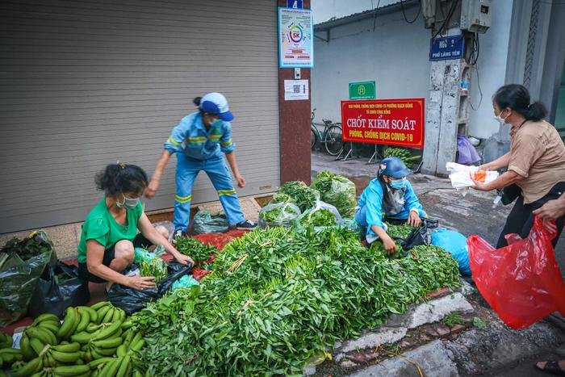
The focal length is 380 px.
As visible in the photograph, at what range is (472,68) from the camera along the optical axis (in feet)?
24.5

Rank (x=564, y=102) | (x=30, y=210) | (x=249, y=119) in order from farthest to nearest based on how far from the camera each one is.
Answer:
(x=564, y=102), (x=249, y=119), (x=30, y=210)

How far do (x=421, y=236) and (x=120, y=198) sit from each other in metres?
2.72

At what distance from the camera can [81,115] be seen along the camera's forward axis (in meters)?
4.85

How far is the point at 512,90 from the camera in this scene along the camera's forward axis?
3293mm

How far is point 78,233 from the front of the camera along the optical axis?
194 inches

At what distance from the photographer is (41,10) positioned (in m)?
4.47

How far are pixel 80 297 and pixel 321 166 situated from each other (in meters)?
7.20

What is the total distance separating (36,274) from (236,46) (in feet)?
13.1

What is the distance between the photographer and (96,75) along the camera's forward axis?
484 cm

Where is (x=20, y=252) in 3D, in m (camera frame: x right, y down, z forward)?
(-2.17, 0.53, 3.18)

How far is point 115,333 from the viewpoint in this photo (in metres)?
2.63

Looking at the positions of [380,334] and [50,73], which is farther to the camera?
[50,73]

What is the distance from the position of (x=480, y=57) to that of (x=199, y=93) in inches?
224

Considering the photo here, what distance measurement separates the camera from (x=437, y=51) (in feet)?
24.5

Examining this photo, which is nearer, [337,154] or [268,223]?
[268,223]

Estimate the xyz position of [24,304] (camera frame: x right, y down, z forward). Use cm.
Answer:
(-198, 89, 295)

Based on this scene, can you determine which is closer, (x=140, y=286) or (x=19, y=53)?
(x=140, y=286)

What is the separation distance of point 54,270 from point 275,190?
361 cm

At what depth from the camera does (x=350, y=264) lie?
301cm

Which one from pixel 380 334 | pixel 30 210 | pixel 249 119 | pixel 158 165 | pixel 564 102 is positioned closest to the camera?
pixel 380 334

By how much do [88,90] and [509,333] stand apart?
5.21 m

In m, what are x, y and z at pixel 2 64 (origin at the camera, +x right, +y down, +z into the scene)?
(-3.23, -1.43, 4.41)
